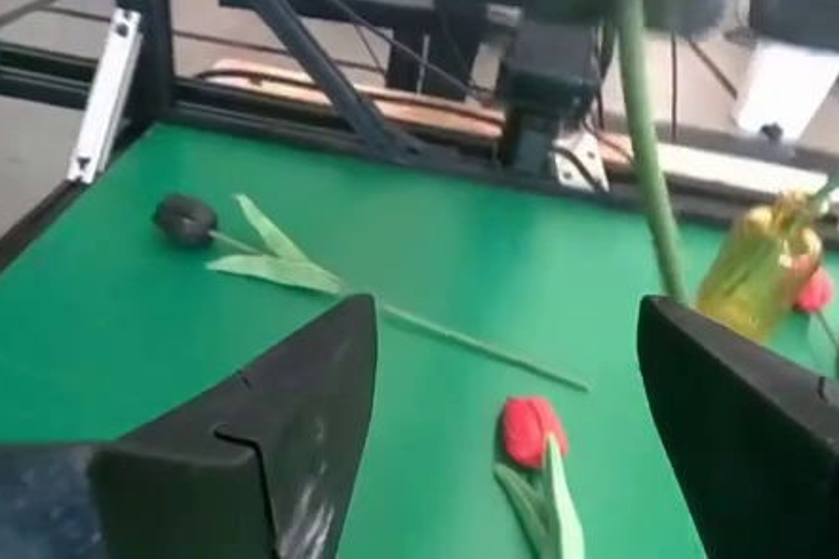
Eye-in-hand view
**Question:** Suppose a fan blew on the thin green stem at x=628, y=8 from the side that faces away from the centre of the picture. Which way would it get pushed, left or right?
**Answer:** Left

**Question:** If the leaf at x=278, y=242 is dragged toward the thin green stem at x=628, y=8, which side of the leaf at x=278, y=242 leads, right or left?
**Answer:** Right

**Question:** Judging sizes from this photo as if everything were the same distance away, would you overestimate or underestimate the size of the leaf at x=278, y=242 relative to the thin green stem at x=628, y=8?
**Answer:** Underestimate

